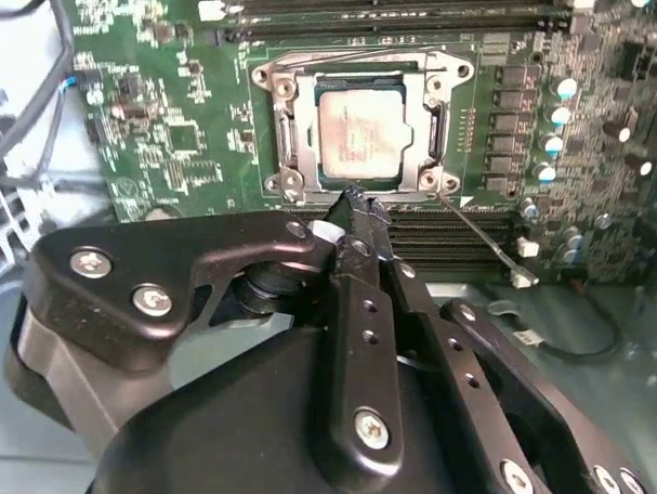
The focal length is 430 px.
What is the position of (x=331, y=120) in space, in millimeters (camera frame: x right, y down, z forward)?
(2, -60, 203)

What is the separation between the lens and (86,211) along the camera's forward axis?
0.272 m

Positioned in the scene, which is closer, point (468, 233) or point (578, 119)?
point (578, 119)

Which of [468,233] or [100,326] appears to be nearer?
[100,326]

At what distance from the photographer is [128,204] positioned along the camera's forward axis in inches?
9.69

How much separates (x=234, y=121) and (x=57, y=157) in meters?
0.118

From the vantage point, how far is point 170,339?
0.066 metres

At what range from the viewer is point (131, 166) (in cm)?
23.4

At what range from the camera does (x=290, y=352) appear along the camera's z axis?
0.258 feet

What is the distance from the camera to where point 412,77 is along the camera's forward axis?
19.1 centimetres

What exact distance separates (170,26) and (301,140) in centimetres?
7.9

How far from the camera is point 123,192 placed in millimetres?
243

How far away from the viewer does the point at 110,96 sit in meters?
0.215

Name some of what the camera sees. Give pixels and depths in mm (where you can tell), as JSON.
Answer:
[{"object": "green motherboard", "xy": [167, 134], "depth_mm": 223}, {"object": "cpu cover", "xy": [291, 118], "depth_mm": 208}, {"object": "thin wire lever", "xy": [484, 238]}]

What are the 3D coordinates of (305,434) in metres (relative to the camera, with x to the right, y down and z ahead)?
(-0.003, 0.028, 0.064)

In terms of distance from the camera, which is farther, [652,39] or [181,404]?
[652,39]

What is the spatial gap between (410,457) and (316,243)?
6.4cm

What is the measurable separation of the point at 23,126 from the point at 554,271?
0.899ft
